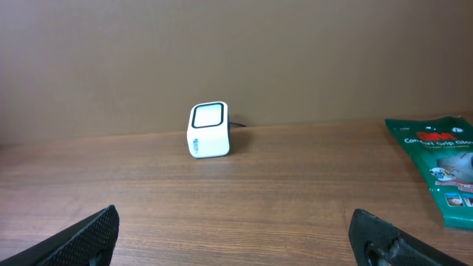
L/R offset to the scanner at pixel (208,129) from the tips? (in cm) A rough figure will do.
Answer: Left: 6 cm
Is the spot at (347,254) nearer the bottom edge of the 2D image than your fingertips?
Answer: Yep
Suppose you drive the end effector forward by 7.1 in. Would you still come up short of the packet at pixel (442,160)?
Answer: Yep
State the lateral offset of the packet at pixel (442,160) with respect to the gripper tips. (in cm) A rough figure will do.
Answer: Right: 33 cm
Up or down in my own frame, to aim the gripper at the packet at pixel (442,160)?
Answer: Down
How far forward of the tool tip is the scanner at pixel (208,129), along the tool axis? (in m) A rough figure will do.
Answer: Around 0.39 m
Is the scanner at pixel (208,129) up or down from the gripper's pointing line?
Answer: Down
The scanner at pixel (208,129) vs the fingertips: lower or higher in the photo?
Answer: Higher
